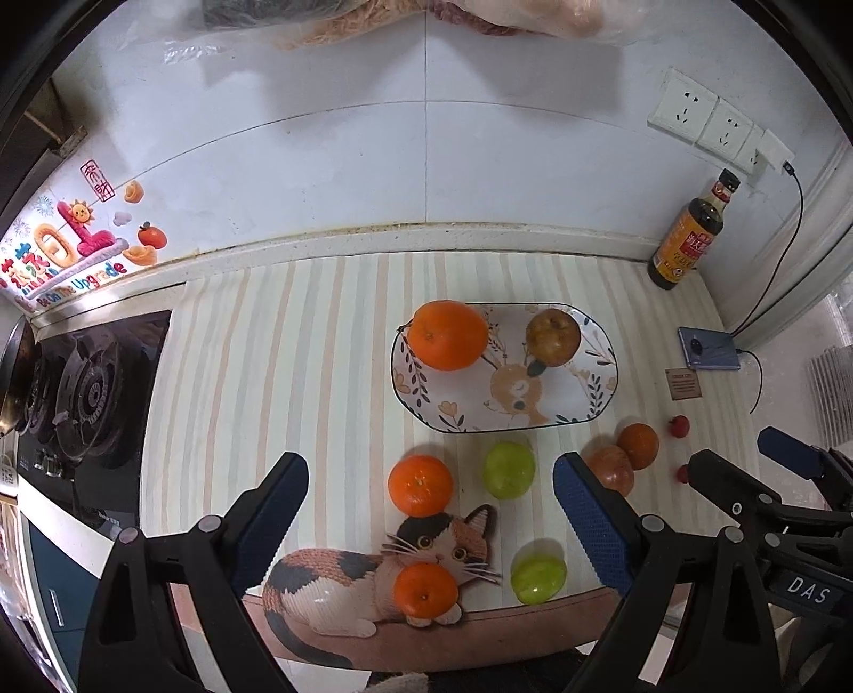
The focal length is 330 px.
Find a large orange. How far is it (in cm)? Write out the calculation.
Location: (448, 335)
Opposite edges: (413, 318), (483, 353)
Apparent span = sqrt((483 - 413)^2 + (353 - 318)^2) = 78 px
Actual span: about 8.1 cm
Depth = focal length * actual span / apparent span = 330 * 8.1 / 78 = 34.3 cm
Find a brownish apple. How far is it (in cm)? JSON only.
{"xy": [553, 331], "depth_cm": 34.0}
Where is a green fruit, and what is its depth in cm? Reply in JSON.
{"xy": [508, 469], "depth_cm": 29.9}
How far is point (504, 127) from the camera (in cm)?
28.7
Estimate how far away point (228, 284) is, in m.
0.444
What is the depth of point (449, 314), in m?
0.328
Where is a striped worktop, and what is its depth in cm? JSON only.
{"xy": [331, 373], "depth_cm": 38.8}
